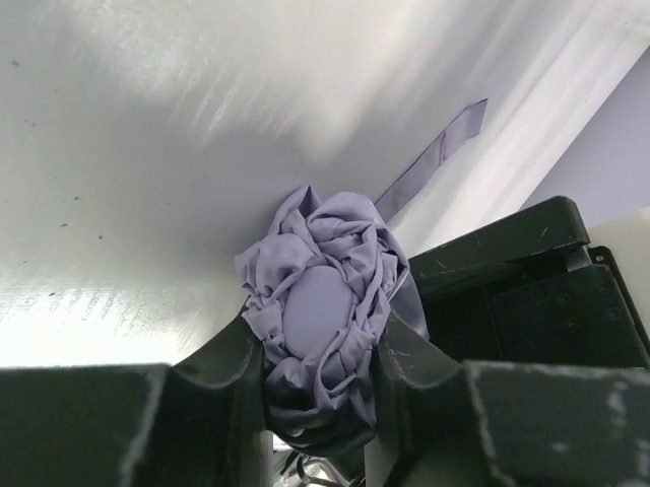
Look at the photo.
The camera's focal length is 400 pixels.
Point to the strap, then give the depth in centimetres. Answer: column 438, row 157, 21cm
